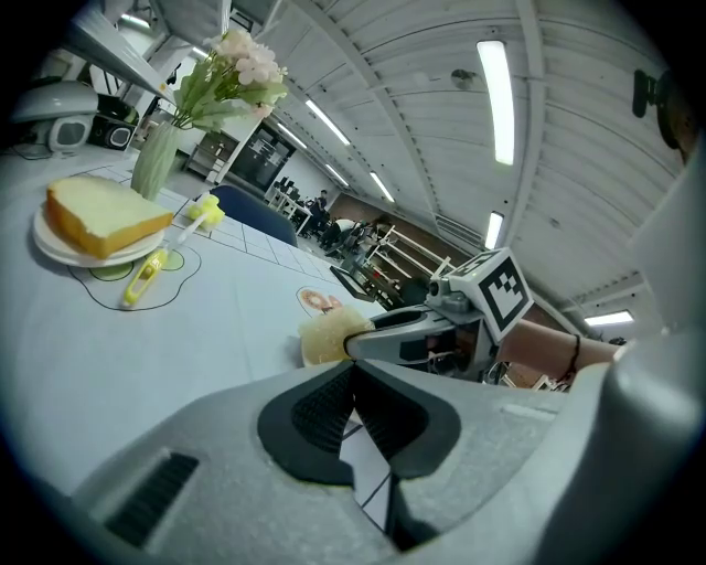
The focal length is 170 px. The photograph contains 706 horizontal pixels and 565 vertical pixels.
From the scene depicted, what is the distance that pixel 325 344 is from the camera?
16.2 centimetres

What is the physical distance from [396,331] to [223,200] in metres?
0.495

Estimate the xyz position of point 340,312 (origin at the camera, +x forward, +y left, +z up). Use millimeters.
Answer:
(171, 13, -35)

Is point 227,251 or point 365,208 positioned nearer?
point 227,251

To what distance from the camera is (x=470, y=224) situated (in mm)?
3279

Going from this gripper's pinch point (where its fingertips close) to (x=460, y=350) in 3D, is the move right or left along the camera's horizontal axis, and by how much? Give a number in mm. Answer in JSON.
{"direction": "right", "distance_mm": 97}

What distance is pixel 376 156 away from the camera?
3.405 m

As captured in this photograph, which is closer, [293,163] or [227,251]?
[227,251]

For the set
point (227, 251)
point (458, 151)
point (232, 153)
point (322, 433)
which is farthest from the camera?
point (232, 153)

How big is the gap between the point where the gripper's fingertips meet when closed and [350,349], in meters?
0.051

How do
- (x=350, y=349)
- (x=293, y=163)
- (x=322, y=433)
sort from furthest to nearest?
(x=293, y=163), (x=350, y=349), (x=322, y=433)

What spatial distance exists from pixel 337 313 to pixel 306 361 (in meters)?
0.058

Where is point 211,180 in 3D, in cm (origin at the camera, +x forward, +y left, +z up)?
(300.9, 351.9, 245.4)

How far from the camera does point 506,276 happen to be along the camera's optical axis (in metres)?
0.120

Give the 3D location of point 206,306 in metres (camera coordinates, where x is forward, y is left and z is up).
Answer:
(0.130, 0.143, -0.027)

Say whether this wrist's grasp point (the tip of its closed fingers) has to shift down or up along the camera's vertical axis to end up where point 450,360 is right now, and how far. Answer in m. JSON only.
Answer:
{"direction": "down", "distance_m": 0.034}

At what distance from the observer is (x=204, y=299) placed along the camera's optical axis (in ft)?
0.438

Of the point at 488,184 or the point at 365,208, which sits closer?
the point at 488,184

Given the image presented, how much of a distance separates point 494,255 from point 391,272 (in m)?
4.218

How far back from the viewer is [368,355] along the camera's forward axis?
0.150 m

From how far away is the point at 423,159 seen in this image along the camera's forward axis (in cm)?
261.5

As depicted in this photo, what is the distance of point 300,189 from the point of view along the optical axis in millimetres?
4392

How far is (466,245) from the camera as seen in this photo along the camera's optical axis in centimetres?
370.4

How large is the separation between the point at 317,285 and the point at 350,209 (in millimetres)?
4727

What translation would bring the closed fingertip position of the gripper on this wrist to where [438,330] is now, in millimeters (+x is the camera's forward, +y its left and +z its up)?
(22, -66, 9)

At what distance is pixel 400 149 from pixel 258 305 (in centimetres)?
370.8

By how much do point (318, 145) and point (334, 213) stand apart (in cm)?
213.0
